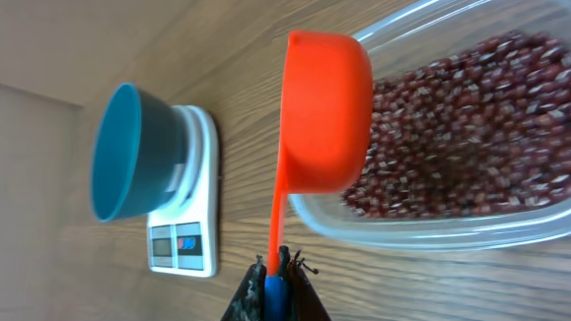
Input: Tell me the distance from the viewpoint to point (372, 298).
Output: About 22.9 cm
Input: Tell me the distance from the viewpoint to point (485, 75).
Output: About 17.1 cm
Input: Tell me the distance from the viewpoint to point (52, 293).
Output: About 88.7 cm
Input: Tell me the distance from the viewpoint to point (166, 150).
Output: About 34.8 cm
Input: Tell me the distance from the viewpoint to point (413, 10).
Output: About 16.2 cm
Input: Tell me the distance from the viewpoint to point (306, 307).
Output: About 6.6 cm
